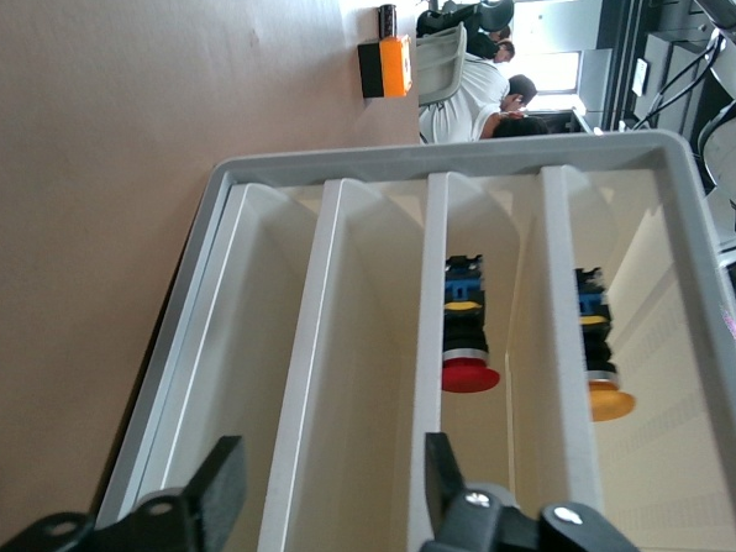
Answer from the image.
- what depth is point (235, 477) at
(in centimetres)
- 14.8 cm.
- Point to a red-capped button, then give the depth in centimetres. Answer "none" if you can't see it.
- (466, 372), 26.1 cm
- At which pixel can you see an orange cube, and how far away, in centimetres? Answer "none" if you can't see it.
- (393, 66), 71.2 cm
